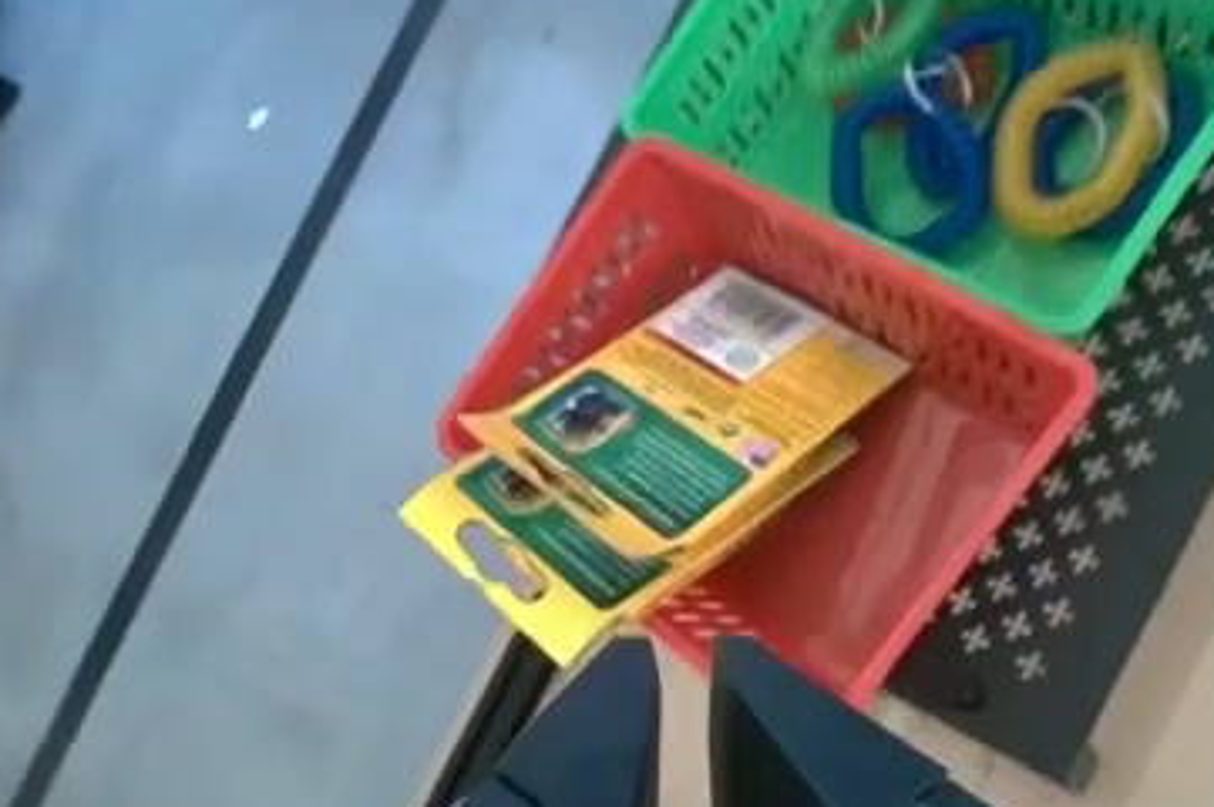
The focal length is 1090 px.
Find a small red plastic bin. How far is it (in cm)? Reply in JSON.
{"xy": [839, 583], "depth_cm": 32.1}
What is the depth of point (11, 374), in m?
2.192
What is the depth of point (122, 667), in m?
1.830
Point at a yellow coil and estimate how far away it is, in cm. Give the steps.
Location: (1047, 216)
Edge pixels: (999, 132), (1160, 142)
Apparent size = √((1160 - 999)² + (142 - 132)²) = 161 px
Actual size ≈ 4.2 cm
Depth = focal length × actual size / apparent size = 1090 × 4.2 / 161 = 28.4 cm
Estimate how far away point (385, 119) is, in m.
1.895
